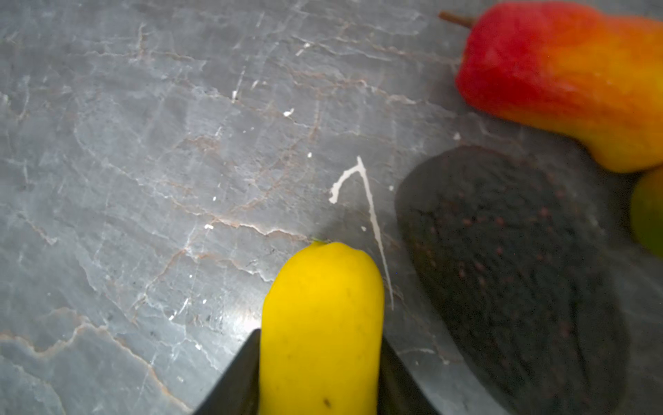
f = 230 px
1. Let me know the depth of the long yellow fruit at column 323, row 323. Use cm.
7.2 cm
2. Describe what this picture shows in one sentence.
A gripper's dark fingers are around a rounded yellow object above a grey, stone-patterned surface, with a dark bumpy oval object, a red-and-yellow fruit and part of a greenish object to the right.
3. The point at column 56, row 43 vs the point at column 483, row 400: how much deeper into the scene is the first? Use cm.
4.7 cm
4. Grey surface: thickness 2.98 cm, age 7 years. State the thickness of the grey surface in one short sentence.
The grey surface is 2.98 cm thick.
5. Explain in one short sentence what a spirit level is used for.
A spirit level is used to check whether a surface is perfectly horizontal or vertical.
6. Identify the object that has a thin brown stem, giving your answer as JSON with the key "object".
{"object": "pear-shaped fruit, real or artificial"}
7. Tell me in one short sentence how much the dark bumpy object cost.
I can't tell its price from the photo.
